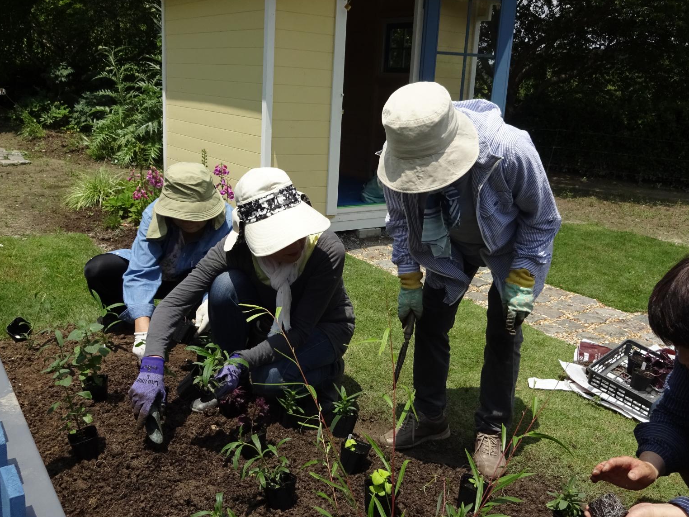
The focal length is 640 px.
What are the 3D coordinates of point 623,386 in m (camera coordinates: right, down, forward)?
(1.46, 0.67, 3.34)

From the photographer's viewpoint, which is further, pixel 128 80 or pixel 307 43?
pixel 128 80

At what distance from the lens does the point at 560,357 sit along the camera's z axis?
4076 millimetres

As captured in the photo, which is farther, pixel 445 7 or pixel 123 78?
pixel 123 78

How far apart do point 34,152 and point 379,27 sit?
6413 mm

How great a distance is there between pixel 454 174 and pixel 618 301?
12.3 feet

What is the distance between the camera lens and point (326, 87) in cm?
645

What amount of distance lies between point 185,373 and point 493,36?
5588 mm

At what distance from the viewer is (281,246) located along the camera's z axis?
252cm

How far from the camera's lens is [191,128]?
25.8ft

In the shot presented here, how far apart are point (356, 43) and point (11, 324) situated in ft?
25.2

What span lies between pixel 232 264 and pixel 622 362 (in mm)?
2334

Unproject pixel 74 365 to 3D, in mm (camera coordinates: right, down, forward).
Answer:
(-1275, 506, 3022)

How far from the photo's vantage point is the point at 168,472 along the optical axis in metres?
2.48

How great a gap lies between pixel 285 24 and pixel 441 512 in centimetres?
500

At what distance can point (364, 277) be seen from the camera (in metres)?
5.47

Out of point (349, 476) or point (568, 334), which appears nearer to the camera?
point (349, 476)

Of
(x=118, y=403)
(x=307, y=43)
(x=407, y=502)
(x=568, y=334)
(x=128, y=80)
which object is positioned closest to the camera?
(x=407, y=502)

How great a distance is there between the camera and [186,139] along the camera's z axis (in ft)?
26.4

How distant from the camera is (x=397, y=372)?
2427 mm

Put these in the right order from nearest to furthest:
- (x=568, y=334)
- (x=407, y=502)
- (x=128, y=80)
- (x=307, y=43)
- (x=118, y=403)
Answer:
(x=407, y=502), (x=118, y=403), (x=568, y=334), (x=307, y=43), (x=128, y=80)

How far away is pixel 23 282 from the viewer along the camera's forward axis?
4.70m

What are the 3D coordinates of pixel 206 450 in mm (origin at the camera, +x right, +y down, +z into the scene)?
(-561, 783, 2614)
